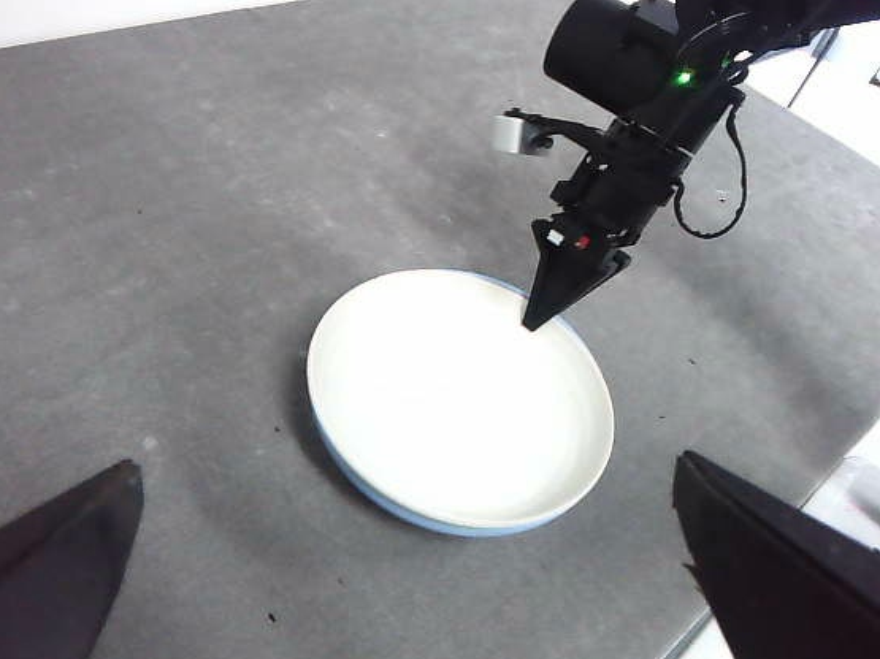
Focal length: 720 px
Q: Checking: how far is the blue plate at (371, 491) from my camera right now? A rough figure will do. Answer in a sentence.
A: The camera is 43 cm from the blue plate at (371, 491).
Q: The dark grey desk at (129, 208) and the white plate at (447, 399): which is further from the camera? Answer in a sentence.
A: That would be the dark grey desk.
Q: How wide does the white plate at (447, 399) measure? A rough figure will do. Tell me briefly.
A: roughly 21 cm
